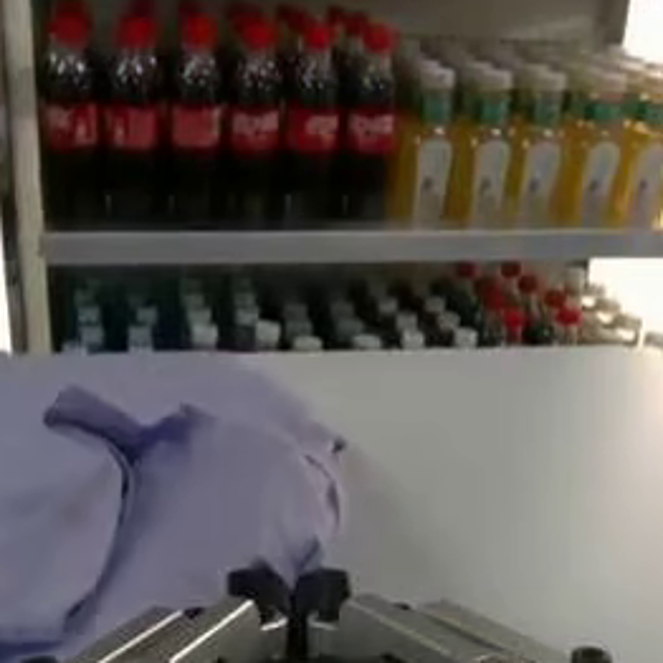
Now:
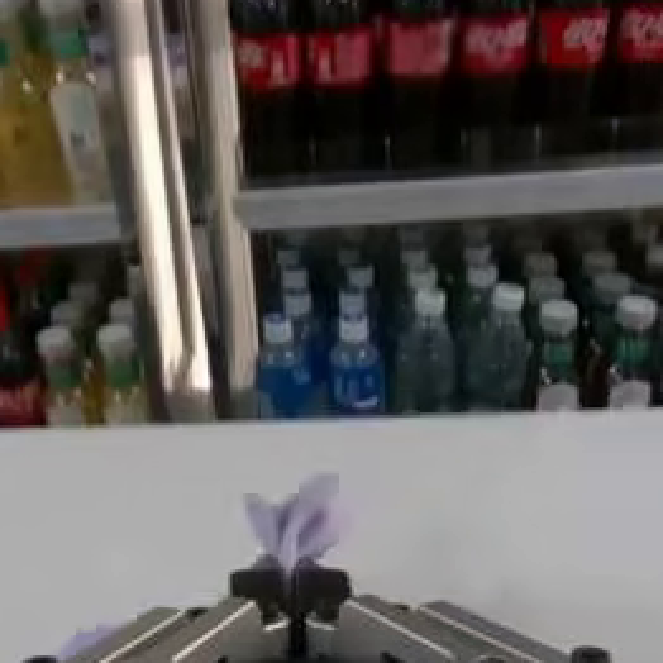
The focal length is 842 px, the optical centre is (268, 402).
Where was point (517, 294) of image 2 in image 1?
[274, 329]
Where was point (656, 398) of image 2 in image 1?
hidden
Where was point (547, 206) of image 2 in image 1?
[299, 257]
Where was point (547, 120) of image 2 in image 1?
[295, 191]
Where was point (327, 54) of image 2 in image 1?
[122, 124]
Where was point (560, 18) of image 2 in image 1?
[303, 114]
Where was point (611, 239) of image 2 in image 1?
[351, 293]
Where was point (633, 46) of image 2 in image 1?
[356, 140]
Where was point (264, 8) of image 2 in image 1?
[70, 83]
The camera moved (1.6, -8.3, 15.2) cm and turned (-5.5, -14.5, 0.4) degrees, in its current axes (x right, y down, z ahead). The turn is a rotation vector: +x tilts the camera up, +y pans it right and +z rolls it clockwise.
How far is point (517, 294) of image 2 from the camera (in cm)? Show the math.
Match in image 1: (274, 329)
Lens distortion: small
Corrected for the turn = (274, 329) rotated by (5.5, 14.5, -0.4) degrees = (493, 241)
Shift in y = 241 - 294 = -53 px
Pixels from centre = 241 - 402 = -161 px
Depth = (focal length * move down - pixels from centre * move ahead) / shift = (842 * (-8.3) - (-161) * 15.2) / (-53) = (-6988.6 - (-2447.2)) / (-53) = -4541.4 / (-53) = 85.7 cm
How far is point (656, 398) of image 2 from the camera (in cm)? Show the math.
Match in image 1: hidden, so can't triangulate
Estimated depth ~ 90.5 cm
